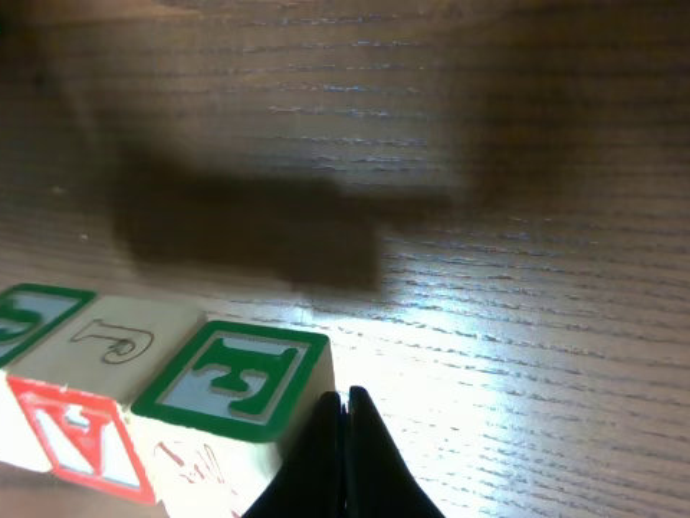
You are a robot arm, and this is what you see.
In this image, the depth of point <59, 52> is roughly fourteen centimetres.
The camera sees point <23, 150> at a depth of fifteen centimetres.
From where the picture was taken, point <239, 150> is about thirteen centimetres away.
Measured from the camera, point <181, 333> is ten centimetres away.
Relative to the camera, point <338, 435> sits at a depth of seven centimetres.
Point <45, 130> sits fifteen centimetres from the camera.
